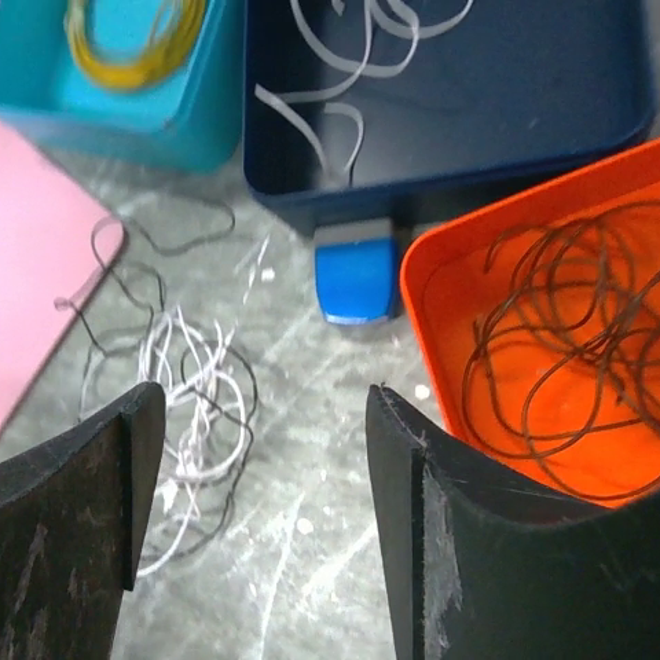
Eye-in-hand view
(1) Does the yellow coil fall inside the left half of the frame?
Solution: yes
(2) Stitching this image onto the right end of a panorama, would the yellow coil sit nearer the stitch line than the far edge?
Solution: yes
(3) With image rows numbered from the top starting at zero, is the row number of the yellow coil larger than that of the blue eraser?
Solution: no
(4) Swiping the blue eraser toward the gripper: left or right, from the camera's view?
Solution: left
